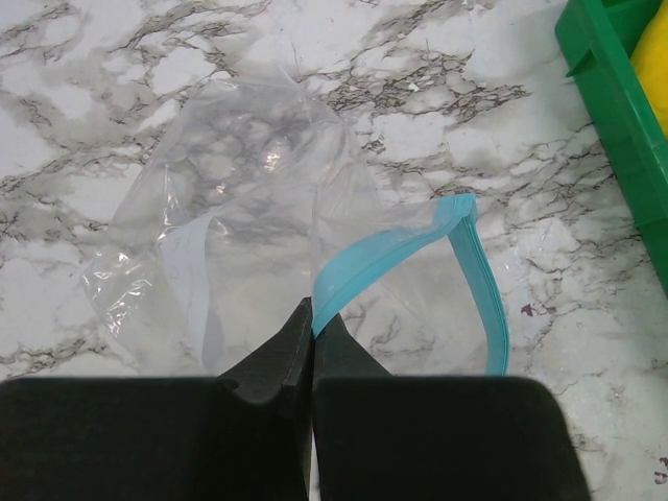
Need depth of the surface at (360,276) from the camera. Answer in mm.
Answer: Somewhere near 128 mm.
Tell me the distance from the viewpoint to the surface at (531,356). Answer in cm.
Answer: Estimated at 29.6 cm.
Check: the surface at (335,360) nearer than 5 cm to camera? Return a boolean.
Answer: False
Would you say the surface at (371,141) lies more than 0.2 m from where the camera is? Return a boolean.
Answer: True
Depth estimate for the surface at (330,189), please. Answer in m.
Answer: 0.322 m or so.
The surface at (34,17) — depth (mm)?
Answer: Its depth is about 377 mm.
